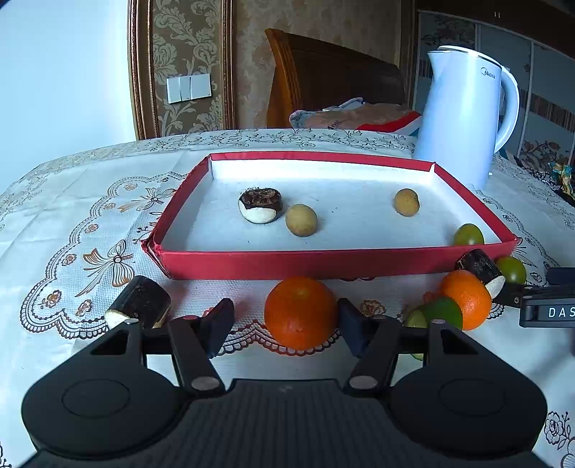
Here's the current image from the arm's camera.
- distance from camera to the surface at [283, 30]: 1029 mm.
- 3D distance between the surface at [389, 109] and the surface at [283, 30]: 846 mm.
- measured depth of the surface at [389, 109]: 1499 mm.
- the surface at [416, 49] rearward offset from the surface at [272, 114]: 1322 mm.
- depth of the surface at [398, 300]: 181 mm.
